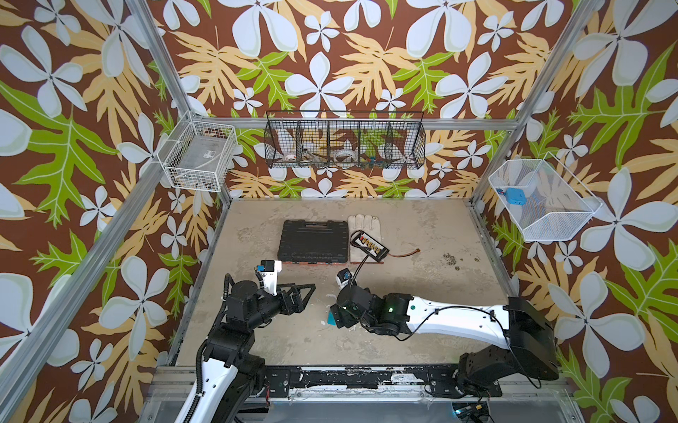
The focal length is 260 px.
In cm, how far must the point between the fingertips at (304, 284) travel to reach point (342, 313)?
13.6
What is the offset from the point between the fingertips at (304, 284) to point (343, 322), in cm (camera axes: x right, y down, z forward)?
11.0, 8.7, -5.5
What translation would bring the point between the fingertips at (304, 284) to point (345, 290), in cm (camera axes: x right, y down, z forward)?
11.4, -1.6, -13.1
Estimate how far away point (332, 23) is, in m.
0.726
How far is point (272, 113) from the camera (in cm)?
93.7
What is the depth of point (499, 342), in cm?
44.2
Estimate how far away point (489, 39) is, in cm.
76.2
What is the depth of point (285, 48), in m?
0.774
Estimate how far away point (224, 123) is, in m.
0.919
